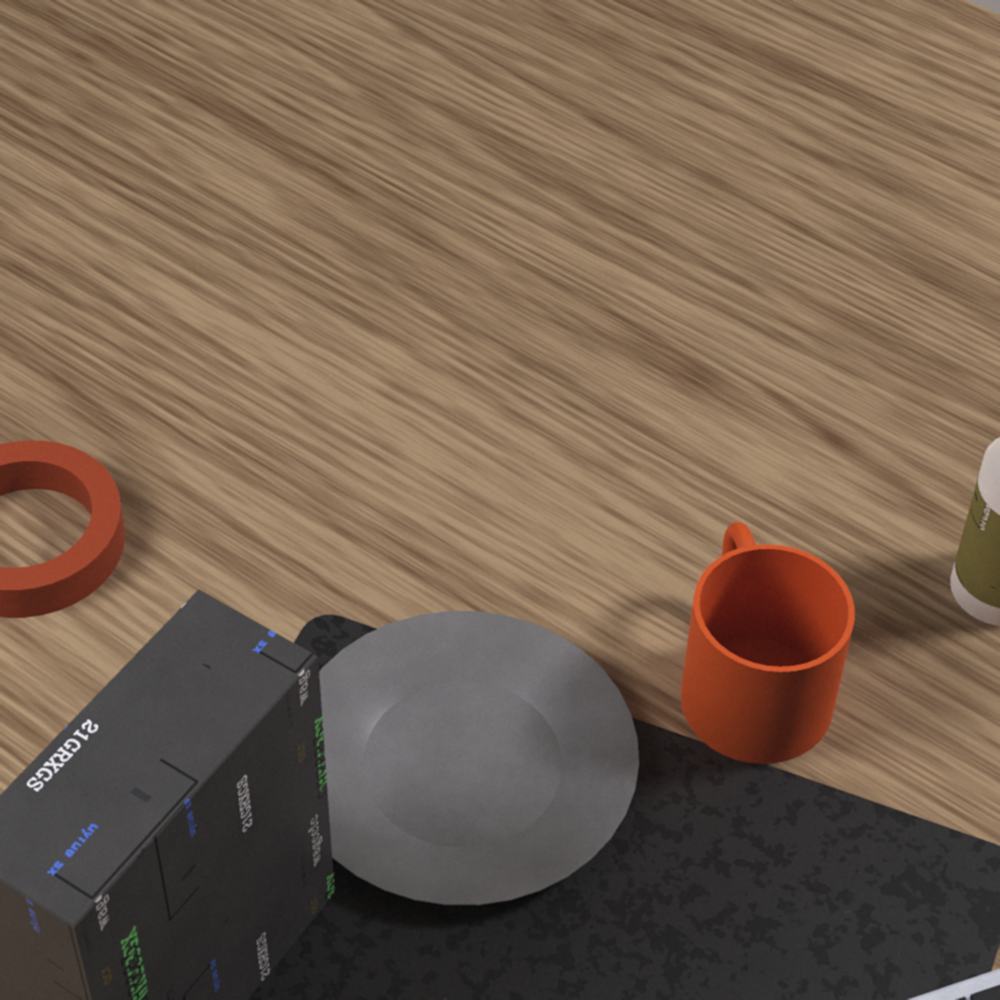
- straight-line distance the mug at pixel x=767, y=628 to point x=209, y=783 (cm): 38.5
- straight-line distance the plate at pixel x=472, y=757 to point x=146, y=669 (cm): 25.2
- straight-line distance point x=305, y=752 to point x=593, y=418 (cm): 38.6
- straight-line distance point x=390, y=761 to point x=475, y=787 (cm): 4.6
- the mug at pixel x=767, y=628 observed depth (cm): 120.0
- viewer distance to the plate at pixel x=472, y=757 (cm): 115.5
